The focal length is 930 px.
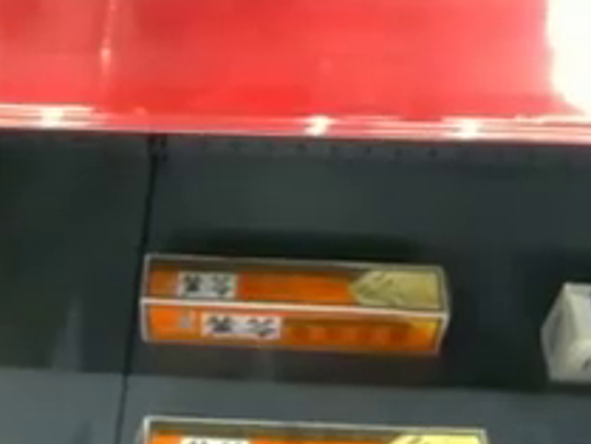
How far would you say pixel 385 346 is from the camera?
600 mm

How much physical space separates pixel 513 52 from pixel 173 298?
15.73 inches

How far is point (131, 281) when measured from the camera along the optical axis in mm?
617

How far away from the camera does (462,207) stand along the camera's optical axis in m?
0.67

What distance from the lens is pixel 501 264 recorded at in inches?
25.58

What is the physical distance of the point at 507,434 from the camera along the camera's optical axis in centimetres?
58.0

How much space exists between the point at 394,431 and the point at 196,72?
0.36m

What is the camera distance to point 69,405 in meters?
0.56

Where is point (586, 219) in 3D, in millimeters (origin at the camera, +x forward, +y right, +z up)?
(678, 204, 4)

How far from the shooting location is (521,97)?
0.21m

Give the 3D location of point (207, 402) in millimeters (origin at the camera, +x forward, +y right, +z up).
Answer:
(568, -54, -108)

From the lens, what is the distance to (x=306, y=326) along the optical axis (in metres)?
0.59

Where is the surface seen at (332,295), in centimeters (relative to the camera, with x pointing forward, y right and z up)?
(58.5, 2.1, -4.4)

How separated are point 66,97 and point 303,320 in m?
0.39

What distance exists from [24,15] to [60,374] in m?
0.41

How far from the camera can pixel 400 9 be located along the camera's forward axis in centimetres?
20.0
